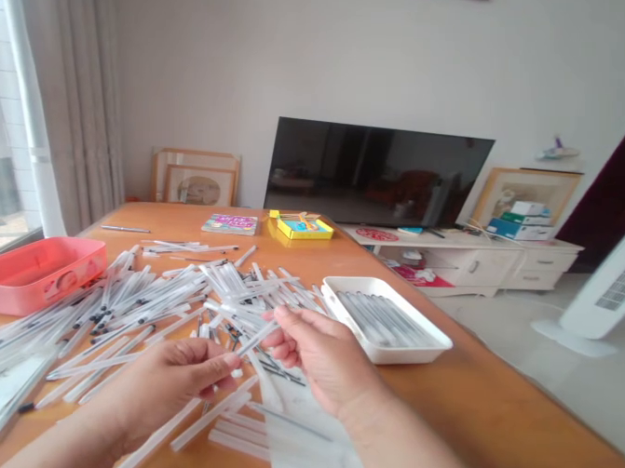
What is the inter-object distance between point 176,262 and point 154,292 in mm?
170

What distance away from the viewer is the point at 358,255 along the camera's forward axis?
874 mm

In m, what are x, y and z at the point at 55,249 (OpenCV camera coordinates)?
(-0.536, 0.045, 0.537)

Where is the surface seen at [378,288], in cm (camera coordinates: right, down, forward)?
(11.8, 13.3, 60.0)

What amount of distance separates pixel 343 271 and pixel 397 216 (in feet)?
15.03

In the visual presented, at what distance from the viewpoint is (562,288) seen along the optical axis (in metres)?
2.79

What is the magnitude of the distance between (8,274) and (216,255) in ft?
1.33

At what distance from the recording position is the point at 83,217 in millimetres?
1043

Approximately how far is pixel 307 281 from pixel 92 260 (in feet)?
1.40

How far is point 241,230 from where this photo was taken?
2.978ft

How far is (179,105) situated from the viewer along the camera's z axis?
4.911 ft

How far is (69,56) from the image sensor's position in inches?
29.97

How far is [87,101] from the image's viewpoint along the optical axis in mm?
873

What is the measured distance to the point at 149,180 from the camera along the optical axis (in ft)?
5.40

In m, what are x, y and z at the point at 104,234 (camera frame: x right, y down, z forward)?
(-0.592, 0.002, 0.753)

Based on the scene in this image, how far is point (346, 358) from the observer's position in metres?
0.28
